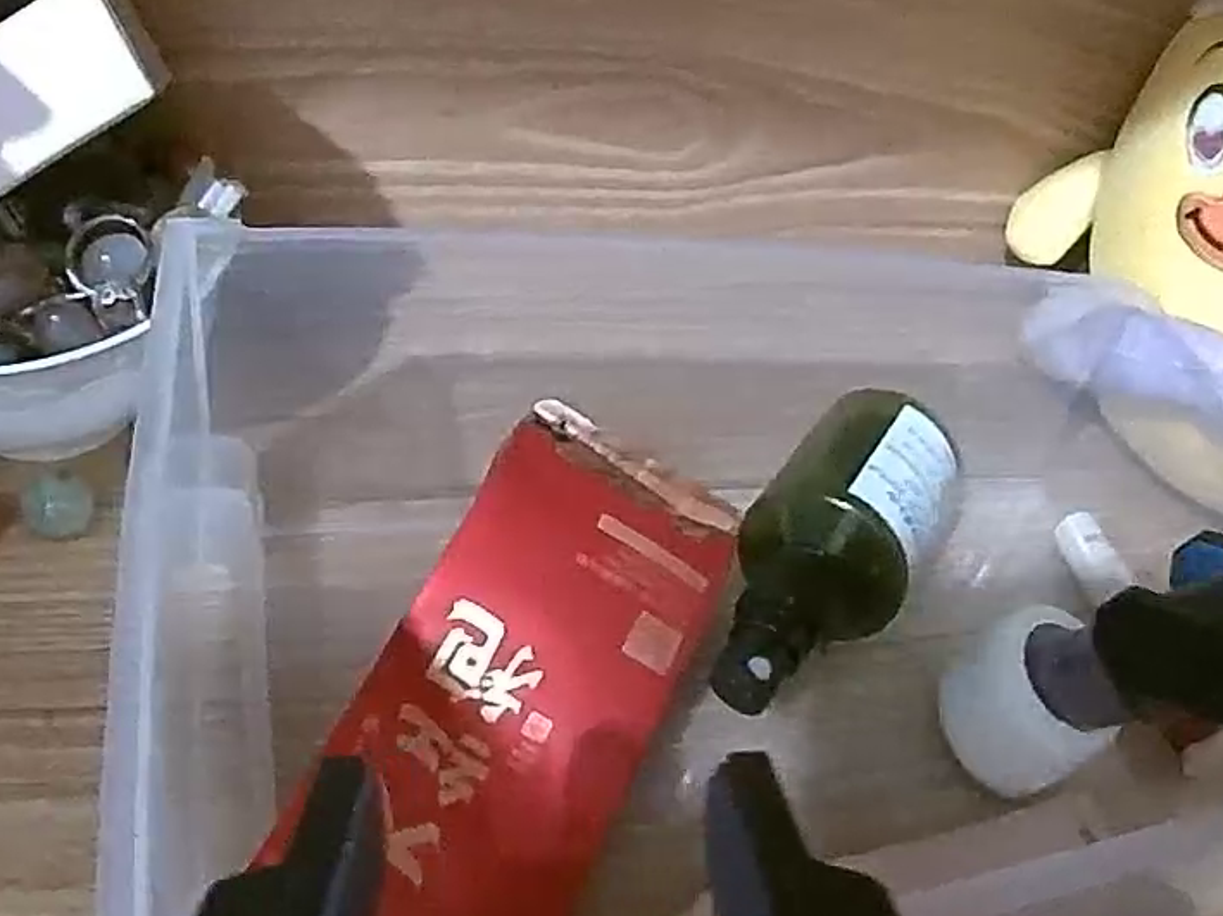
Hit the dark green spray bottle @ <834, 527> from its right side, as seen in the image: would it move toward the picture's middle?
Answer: yes
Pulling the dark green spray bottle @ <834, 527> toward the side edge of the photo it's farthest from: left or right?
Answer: left
